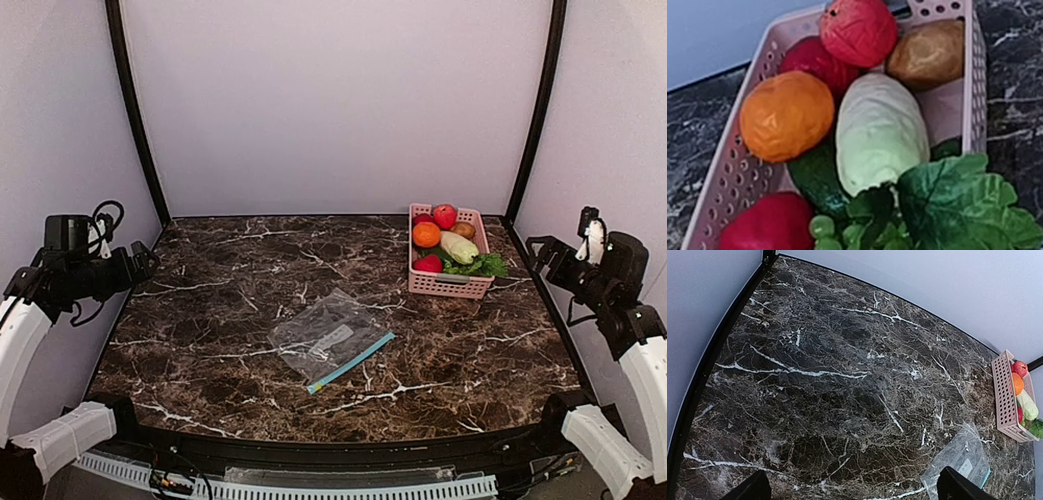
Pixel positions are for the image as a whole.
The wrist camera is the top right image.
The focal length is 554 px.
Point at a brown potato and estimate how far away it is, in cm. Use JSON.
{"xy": [927, 52], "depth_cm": 46.1}
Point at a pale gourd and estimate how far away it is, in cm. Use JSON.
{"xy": [879, 134], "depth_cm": 35.0}
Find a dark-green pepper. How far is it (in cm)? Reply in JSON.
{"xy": [821, 182], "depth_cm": 40.2}
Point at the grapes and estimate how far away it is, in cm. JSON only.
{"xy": [853, 249], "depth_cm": 29.0}
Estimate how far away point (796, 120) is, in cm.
42.5
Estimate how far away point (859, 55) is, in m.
0.466
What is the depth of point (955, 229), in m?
0.302
